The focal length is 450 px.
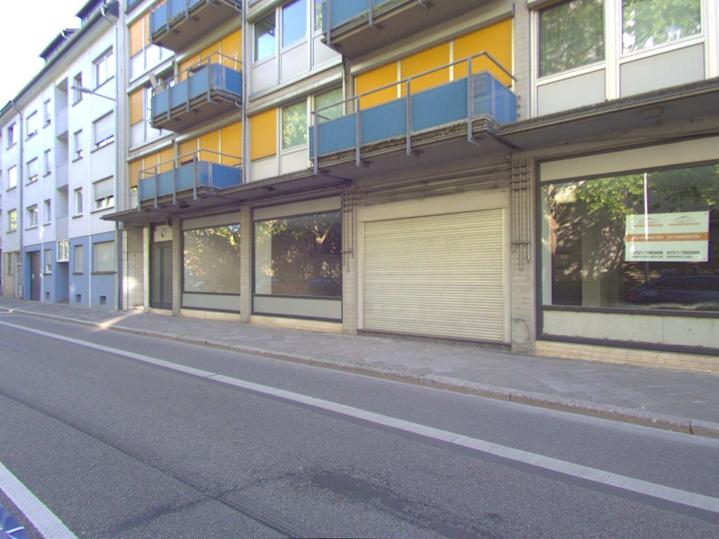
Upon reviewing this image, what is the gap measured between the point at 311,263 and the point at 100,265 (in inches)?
383

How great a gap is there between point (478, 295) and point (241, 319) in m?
7.27

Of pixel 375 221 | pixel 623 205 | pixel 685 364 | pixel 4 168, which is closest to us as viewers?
pixel 685 364

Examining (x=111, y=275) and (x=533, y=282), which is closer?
(x=533, y=282)

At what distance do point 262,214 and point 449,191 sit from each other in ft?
19.1

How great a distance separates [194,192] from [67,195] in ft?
56.2

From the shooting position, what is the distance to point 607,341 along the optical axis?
7.39 m

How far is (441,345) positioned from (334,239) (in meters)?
13.5

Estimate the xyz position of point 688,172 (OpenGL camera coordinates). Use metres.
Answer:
(5.06, 1.45, -7.21)

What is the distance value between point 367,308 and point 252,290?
4.21 m

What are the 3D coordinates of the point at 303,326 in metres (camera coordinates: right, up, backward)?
(-1.46, -1.43, -11.60)

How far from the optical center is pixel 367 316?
10315 mm

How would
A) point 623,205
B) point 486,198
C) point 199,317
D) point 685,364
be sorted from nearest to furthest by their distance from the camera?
point 685,364 < point 486,198 < point 623,205 < point 199,317

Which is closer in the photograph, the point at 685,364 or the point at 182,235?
the point at 685,364

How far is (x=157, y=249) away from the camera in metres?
16.5

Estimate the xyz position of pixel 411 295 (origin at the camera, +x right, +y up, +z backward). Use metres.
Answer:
(1.10, -0.54, -9.61)

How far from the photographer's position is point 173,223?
15.6 metres

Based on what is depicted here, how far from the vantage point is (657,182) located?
8.06 m

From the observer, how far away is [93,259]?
800 inches

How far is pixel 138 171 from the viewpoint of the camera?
57.5ft

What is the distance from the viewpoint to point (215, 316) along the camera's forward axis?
14.1 meters

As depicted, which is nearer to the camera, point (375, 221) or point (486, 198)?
point (486, 198)

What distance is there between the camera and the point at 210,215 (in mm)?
14321
